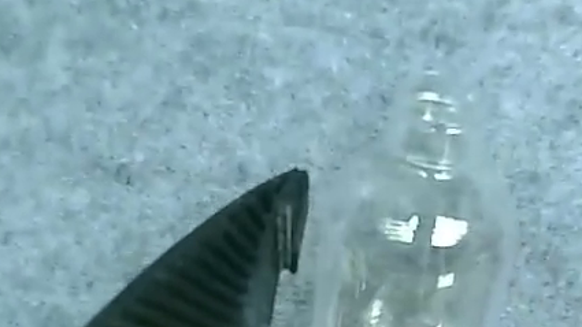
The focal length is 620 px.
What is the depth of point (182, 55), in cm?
13.8
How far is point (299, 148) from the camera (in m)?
0.15
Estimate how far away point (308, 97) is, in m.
0.14
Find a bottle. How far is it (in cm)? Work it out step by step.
Pixel: (421, 241)
Edges: (326, 228), (511, 264)
Apparent span = √((511 - 326)² + (264 - 228)²) = 188 px
Physical span ≈ 4.9 cm
Distance from the camera = focal length × physical span / apparent span = 620 × 4.9 / 188 = 16.2 cm
